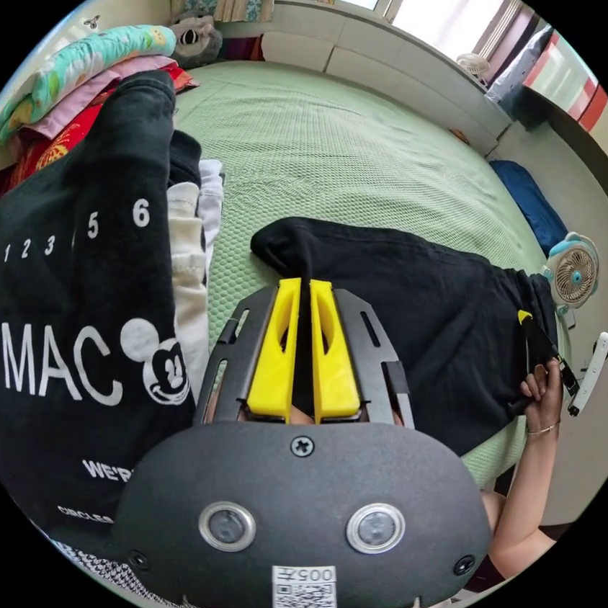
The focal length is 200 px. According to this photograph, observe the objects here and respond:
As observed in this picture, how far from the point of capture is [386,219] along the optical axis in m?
0.323

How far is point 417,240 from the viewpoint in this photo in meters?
0.319

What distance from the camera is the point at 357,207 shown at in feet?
1.018

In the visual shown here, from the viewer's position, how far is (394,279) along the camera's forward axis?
0.279 metres

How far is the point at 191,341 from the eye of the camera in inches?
4.71

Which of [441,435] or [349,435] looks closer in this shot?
[349,435]

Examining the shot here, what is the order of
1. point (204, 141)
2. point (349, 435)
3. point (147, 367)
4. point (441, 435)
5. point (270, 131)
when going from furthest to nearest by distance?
point (270, 131) → point (204, 141) → point (441, 435) → point (147, 367) → point (349, 435)

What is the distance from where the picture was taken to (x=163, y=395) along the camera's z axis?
0.090 m

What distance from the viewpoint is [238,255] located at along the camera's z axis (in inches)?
9.34

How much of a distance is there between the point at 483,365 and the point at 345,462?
1.345 ft

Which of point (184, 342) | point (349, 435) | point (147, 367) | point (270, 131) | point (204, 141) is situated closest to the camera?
point (349, 435)

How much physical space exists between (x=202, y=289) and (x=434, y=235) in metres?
0.419

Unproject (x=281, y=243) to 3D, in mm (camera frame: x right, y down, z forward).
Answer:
(-28, -73, 238)

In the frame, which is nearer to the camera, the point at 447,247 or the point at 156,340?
the point at 156,340

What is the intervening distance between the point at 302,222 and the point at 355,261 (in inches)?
3.65

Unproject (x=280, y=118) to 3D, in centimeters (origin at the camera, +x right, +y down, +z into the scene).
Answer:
(-6.5, -48.0, 38.6)

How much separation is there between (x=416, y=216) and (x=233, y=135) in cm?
43.2

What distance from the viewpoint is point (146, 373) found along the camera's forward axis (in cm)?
8.4

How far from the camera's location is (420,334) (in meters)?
0.268

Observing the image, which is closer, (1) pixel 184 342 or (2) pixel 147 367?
(2) pixel 147 367

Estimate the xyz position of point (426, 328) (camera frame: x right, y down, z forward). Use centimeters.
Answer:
(18.6, 4.0, 27.4)

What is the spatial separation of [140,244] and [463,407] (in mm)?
443

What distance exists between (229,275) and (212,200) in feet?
0.286
